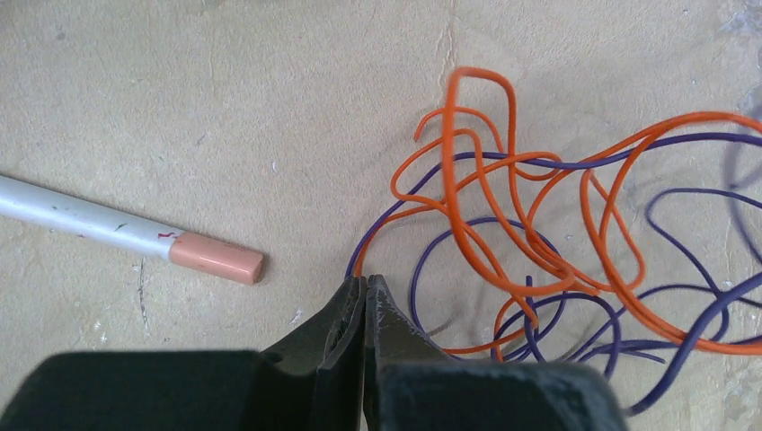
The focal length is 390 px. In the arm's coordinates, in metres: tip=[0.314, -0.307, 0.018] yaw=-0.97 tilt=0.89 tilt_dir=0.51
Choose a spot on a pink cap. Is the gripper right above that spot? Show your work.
Pink cap: pixel (199, 253)
Spot straight below the gripper: (365, 282)
Gap right in the image ≈ -0.060 m
Gap up in the image ≈ 0.012 m
Image right, in the arm's axes = (cos(yaw), sin(yaw)) = (cos(-0.97), sin(-0.97)) = (0.565, -0.825)
Image up, in the arm's axes = (-sin(yaw), cos(yaw)) = (0.825, 0.565)
Move = gap right * image right + gap up * image up = -0.060 * (0.565, -0.825) + 0.012 * (0.825, 0.565) = (-0.024, 0.056) m
Goal = tip + move = (0.314, -0.307) + (-0.024, 0.056) = (0.290, -0.251) m
Length of the move = sqrt((-0.024)^2 + 0.056^2) = 0.061 m
Lined up (within 0.02 m)? 0.061 >= 0.02, so no
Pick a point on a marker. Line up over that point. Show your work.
Marker: pixel (32, 204)
Spot straight below the gripper: (365, 282)
Gap right in the image ≈ -0.116 m
Gap up in the image ≈ 0.029 m
Image right, in the arm's axes = (cos(yaw), sin(yaw)) = (cos(-0.97), sin(-0.97)) = (0.565, -0.825)
Image up, in the arm's axes = (-sin(yaw), cos(yaw)) = (0.825, 0.565)
Move = gap right * image right + gap up * image up = -0.116 * (0.565, -0.825) + 0.029 * (0.825, 0.565) = (-0.042, 0.112) m
Goal = tip + move = (0.314, -0.307) + (-0.042, 0.112) = (0.272, -0.195) m
Length of the move = sqrt((-0.042)^2 + 0.112^2) = 0.120 m
Lined up to begin with (within 0.02 m)? 0.120 >= 0.02, so no
